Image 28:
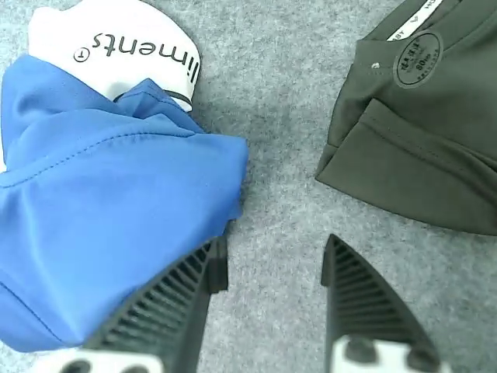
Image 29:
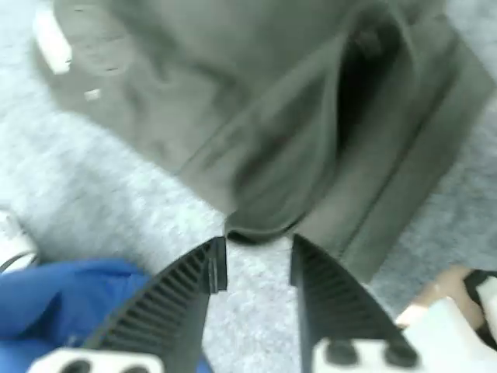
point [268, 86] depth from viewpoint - 17.8 cm
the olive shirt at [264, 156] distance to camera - 18.3 cm
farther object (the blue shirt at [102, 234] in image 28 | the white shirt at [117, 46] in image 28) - The white shirt
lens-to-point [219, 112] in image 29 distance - 18.3 cm
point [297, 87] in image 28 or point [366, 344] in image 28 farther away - Point [297, 87] in image 28
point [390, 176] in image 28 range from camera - 23.7 cm
